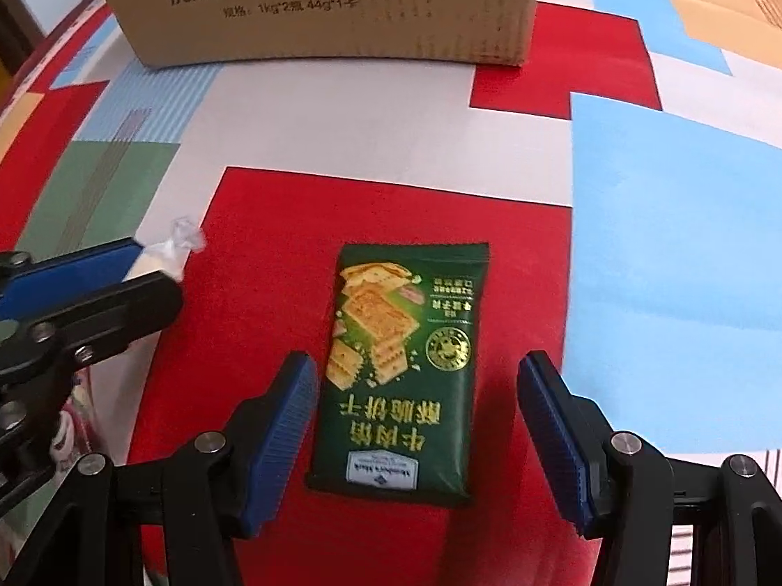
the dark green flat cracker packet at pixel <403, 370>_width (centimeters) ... 4.6
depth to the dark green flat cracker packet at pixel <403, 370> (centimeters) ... 12.5
